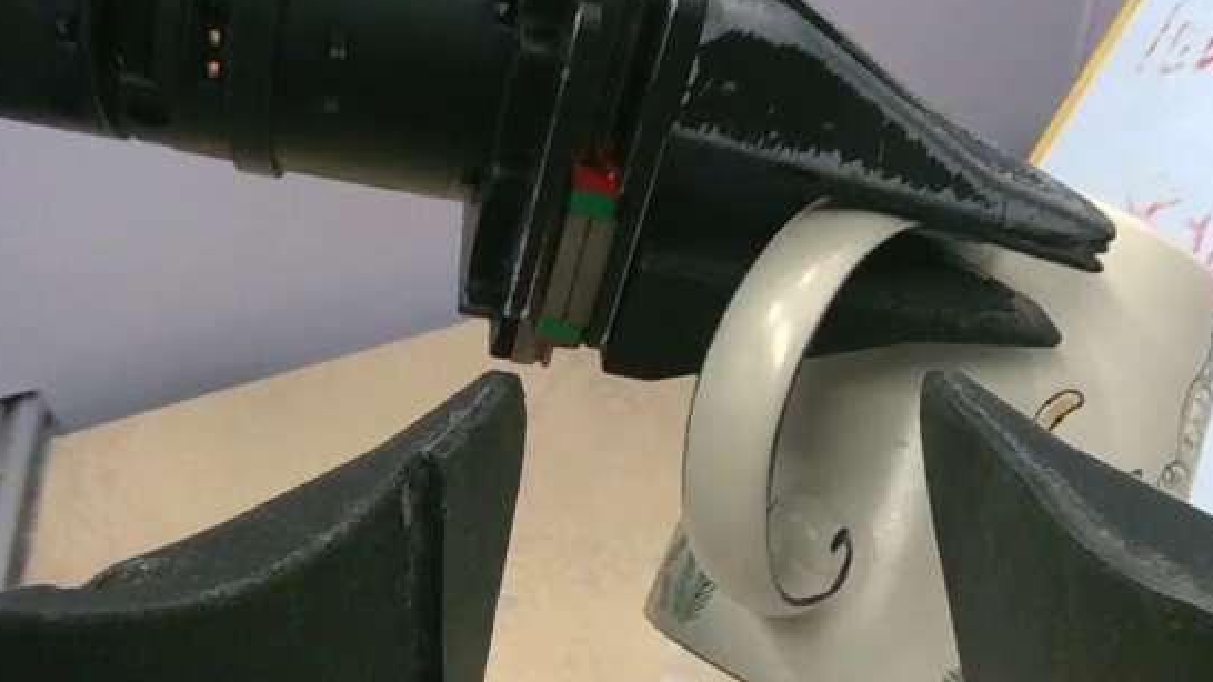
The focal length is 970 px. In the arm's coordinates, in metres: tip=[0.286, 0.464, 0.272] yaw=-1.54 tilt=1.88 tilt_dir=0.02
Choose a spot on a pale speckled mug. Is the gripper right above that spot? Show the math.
Pale speckled mug: at (800, 596)
Going straight down, the gripper lands at: (720, 387)
Gap right in the image ~ 0.012 m
Gap up in the image ~ -0.014 m
Image right, in the arm's axes = (cos(yaw), sin(yaw)) = (cos(-1.54), sin(-1.54)) = (0.031, -1.000)
Image up, in the arm's axes = (-sin(yaw), cos(yaw)) = (1.000, 0.031)
Move = gap right * image right + gap up * image up = 0.012 * (0.031, -1.000) + (-0.014) * (1.000, 0.031) = (-0.014, -0.012) m
Target = tip + move = (0.286, 0.464) + (-0.014, -0.012) = (0.272, 0.452) m
Length of the move = sqrt((-0.014)**2 + (-0.012)**2) = 0.018 m
Lined up (within 0.02 m)? 0.018 < 0.02, so yes
